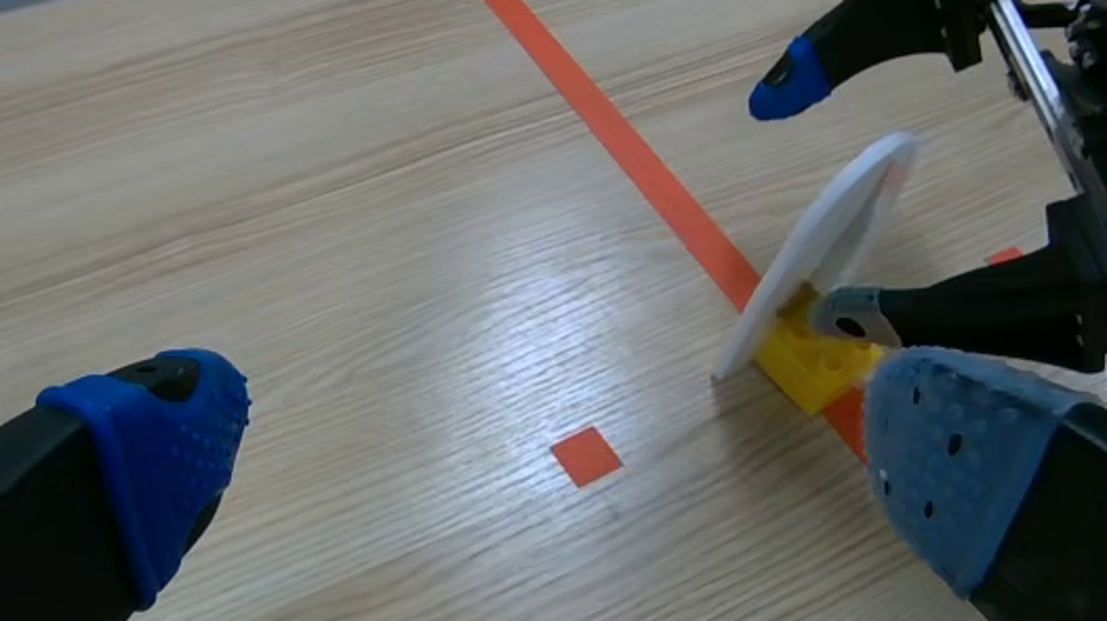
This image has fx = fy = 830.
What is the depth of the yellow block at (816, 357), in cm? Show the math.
Actual size ≈ 3.5 cm
Opposite edges: (774, 322), (850, 386)
Apparent size = √((850 − 774)² + (386 − 322)²) = 99 px
Depth = focal length × actual size / apparent size = 830 × 3.5 / 99 = 29.3 cm
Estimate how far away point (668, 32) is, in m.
0.450
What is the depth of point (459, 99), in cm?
41.8
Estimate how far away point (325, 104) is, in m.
0.417
